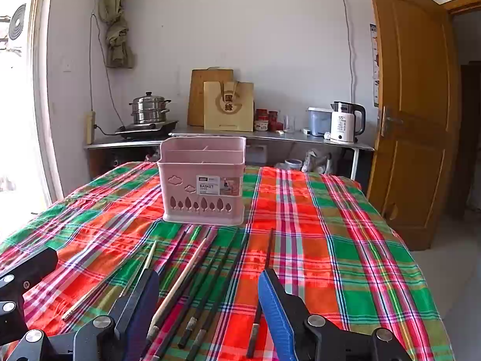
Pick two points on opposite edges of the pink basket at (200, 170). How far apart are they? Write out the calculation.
Real span ≈ 14.0 cm
Edges: (160, 179), (242, 181)
Span in pixels = √((242 - 160)² + (181 - 179)²) = 82 px
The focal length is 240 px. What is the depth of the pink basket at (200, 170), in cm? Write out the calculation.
Depth = focal length × real span / span in pixels = 240 × 14.0 / 82 = 41.0 cm
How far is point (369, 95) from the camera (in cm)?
131.9
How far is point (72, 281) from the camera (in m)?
0.28
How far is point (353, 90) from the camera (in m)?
1.34
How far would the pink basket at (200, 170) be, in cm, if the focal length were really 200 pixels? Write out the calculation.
Depth = focal length × real span / span in pixels = 200 × 14.0 / 82 = 34.1 cm
